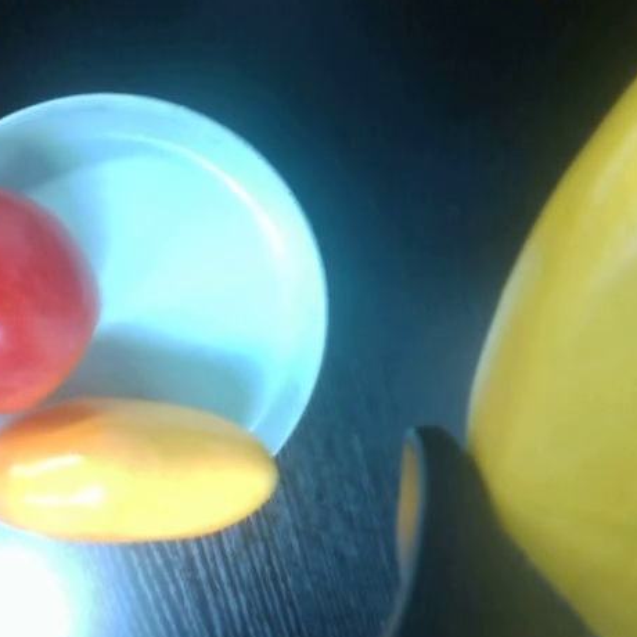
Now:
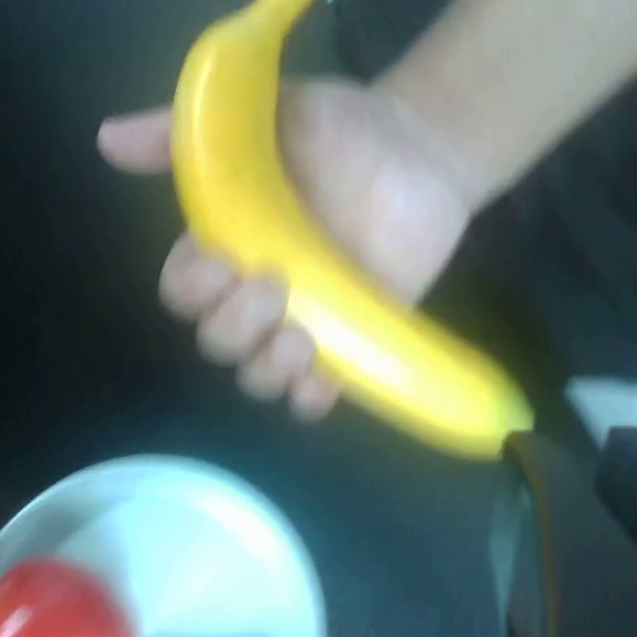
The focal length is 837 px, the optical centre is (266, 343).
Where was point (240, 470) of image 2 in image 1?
[302, 139]
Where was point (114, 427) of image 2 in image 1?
[163, 34]
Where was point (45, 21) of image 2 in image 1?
out of view
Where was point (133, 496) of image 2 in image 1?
[168, 127]
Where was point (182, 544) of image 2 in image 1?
[212, 203]
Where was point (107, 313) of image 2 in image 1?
out of view
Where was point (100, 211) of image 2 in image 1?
out of view
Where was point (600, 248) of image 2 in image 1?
out of view
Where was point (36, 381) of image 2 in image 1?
out of view
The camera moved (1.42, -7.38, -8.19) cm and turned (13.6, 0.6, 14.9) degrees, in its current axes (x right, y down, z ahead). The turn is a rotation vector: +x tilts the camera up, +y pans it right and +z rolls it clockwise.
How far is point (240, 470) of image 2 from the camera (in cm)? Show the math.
Match in image 1: (302, 139)
Lens distortion: small
Without the rotation = (302, 139) rotated by (-13.6, -0.6, -14.9) degrees = (266, 338)
Shift in y = 338 - 470 = -132 px
Pixels from centre = 338 - 343 = -5 px
Depth = (focal length * move down - pixels from centre * move ahead) / shift = (837 * (-7.38) - (-5) * (-8.19)) / (-132) = (-6177.06 - 40.95) / (-132) = -6218.01 / (-132) = 47.1 cm
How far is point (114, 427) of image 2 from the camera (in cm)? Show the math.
Match in image 1: (163, 34)
Lens distortion: small
Without the rotation = (163, 34) rotated by (-13.6, -0.6, -14.9) degrees = (112, 278)
Shift in y = 278 - 427 = -149 px
Pixels from centre = 278 - 343 = -65 px
Depth = (focal length * move down - pixels from centre * move ahead) / shift = (837 * (-7.38) - (-65) * (-8.19)) / (-149) = (-6177.06 - 532.35) / (-149) = -6709.41 / (-149) = 45.0 cm
